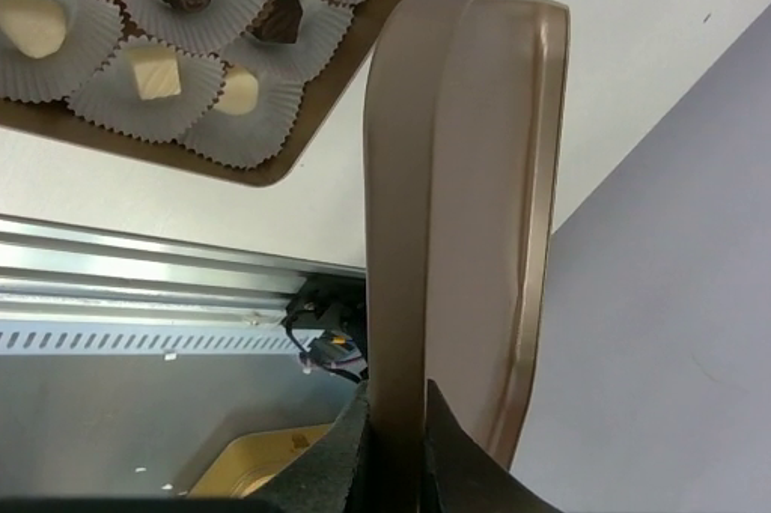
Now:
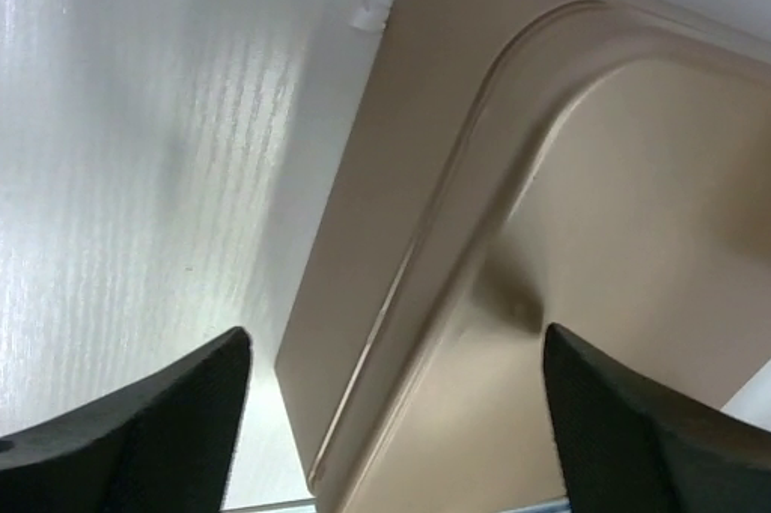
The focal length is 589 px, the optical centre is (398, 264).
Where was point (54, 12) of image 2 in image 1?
out of view
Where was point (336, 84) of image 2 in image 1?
out of view
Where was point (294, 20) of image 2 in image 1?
out of view
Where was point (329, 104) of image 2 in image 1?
out of view
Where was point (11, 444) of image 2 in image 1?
on the gripper
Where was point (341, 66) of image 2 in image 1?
out of view
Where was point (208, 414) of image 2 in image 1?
on the gripper
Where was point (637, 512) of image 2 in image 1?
on the gripper
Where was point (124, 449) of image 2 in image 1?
on the gripper
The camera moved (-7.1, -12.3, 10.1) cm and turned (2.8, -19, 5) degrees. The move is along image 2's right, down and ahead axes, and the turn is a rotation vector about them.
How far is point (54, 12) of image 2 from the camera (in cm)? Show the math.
In image 1: out of view, so can't triangulate
Estimated depth ≈ 12.8 cm
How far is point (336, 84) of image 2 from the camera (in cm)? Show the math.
In image 1: out of view, so can't triangulate
Estimated depth ≈ 16.3 cm
